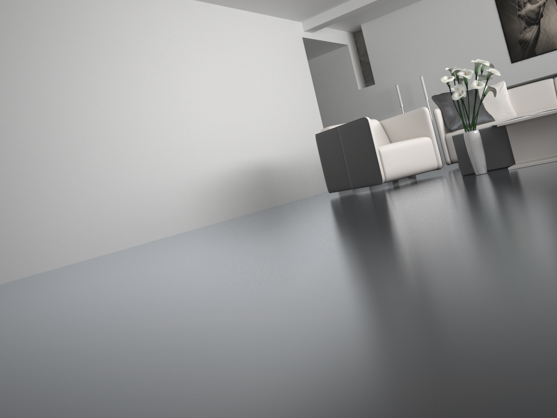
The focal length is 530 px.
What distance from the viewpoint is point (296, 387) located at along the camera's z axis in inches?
27.2

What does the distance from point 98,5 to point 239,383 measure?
4823mm

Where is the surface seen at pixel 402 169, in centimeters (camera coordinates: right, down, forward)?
(111, -35, 472)

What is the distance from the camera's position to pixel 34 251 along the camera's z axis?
405cm

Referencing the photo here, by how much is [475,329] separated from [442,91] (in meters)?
7.69

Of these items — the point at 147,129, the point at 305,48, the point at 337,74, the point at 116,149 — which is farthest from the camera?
the point at 337,74

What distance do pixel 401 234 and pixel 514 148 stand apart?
2395 mm

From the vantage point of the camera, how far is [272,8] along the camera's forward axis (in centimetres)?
665

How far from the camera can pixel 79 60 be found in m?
4.54

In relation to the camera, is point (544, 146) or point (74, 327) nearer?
point (74, 327)

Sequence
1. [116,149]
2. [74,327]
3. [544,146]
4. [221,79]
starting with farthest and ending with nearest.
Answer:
[221,79], [116,149], [544,146], [74,327]

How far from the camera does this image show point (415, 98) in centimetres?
812

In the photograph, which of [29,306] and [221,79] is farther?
[221,79]

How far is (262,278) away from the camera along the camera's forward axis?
5.07 ft

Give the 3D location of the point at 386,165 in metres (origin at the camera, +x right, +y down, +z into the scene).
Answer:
(0.95, -0.38, 4.65)

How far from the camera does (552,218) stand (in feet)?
4.67

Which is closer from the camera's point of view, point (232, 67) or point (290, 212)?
point (290, 212)

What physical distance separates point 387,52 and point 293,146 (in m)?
2.64

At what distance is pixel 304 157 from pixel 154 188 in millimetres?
2605

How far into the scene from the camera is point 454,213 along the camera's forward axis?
78.3 inches

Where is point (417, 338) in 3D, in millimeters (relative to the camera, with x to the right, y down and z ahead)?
(192, 177, 759)

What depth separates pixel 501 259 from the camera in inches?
43.2

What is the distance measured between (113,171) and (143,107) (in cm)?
75
